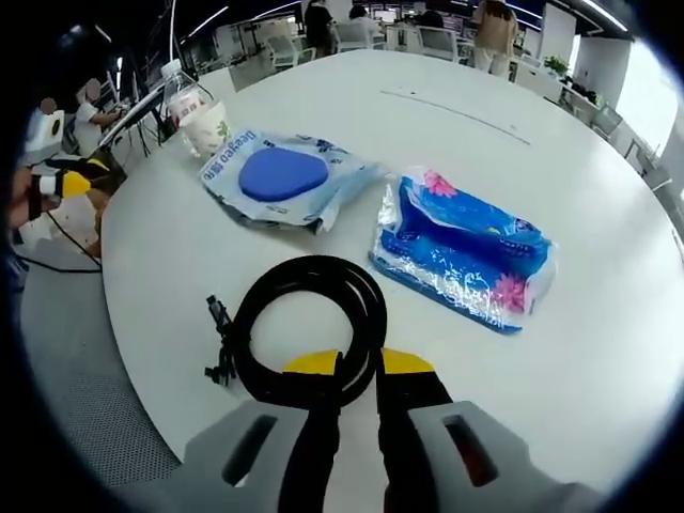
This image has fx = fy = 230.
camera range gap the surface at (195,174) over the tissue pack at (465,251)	4 inches
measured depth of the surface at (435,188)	7 inches
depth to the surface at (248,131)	10 inches
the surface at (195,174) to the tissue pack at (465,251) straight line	14 inches
